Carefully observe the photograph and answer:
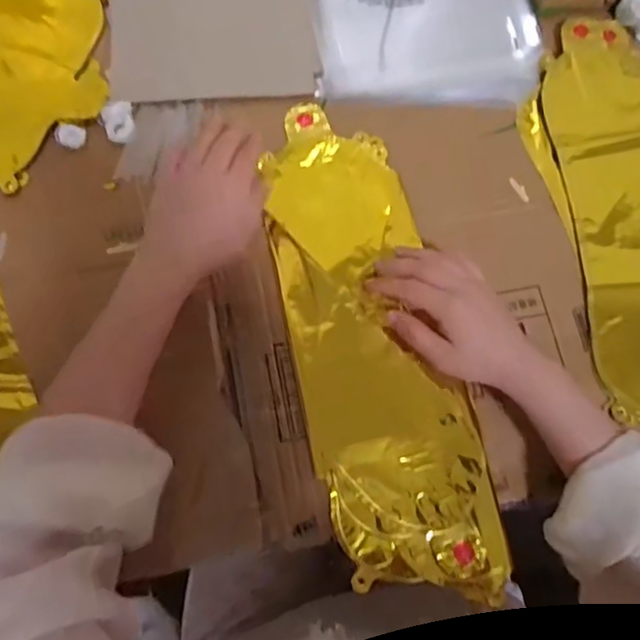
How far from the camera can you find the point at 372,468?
48.5 cm

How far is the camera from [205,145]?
48.6cm

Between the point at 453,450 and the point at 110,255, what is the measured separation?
337 mm

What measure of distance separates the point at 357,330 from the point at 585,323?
0.200 metres

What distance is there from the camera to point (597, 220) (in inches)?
21.63

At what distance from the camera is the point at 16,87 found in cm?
57.2

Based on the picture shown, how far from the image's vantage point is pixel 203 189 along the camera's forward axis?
1.491 ft

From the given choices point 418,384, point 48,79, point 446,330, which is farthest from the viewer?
point 48,79

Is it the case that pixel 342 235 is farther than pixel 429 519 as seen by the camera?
Yes

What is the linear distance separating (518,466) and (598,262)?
0.647 feet

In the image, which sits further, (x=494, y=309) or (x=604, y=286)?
(x=604, y=286)

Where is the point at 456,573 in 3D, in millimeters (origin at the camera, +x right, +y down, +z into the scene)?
(104, 194, 463)

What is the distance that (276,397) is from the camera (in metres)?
0.501

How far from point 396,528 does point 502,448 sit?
10.9 cm

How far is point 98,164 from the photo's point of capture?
0.556 m

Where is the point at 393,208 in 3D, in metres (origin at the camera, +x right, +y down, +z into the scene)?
(0.066, -0.101, 0.547)

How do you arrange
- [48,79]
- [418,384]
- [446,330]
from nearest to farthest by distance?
[446,330] < [418,384] < [48,79]

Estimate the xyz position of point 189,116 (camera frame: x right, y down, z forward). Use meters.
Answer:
(-0.124, -0.192, 0.571)

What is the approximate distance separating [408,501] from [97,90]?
1.538 ft

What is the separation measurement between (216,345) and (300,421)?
97 millimetres

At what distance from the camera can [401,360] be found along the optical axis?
50.7cm

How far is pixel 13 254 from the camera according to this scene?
1.733 feet

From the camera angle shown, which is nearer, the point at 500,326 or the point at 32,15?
the point at 500,326
